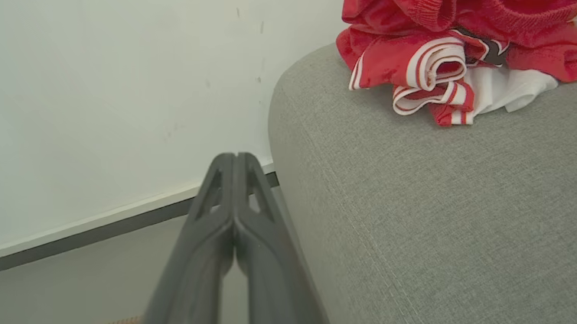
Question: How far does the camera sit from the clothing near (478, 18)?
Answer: Roughly 29.3 cm from the viewpoint.

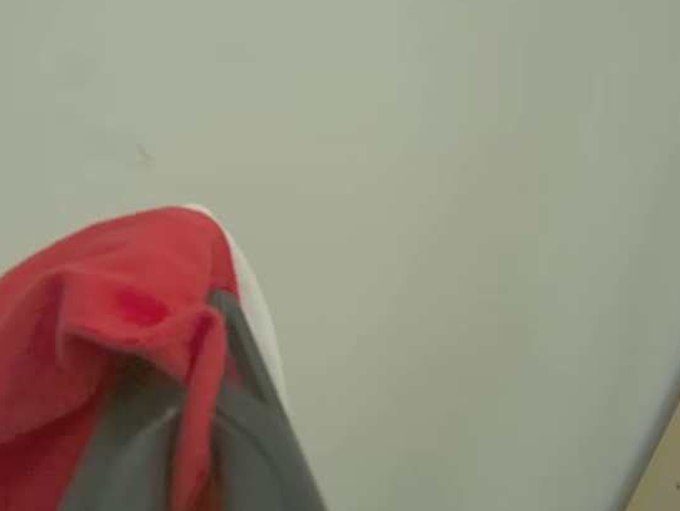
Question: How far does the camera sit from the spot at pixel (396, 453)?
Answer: Roughly 62.4 cm from the viewpoint.

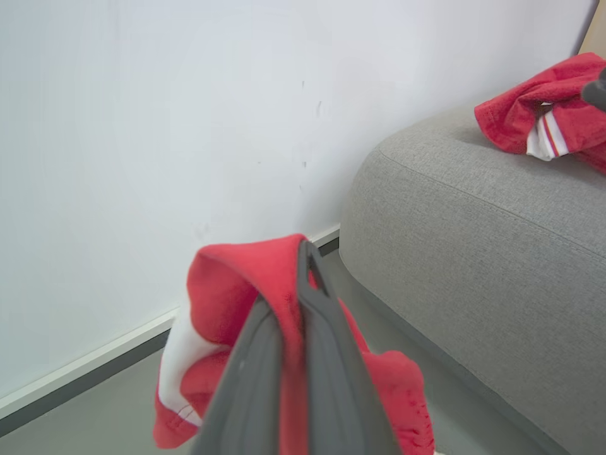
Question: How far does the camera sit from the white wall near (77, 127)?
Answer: Roughly 30.6 cm from the viewpoint.

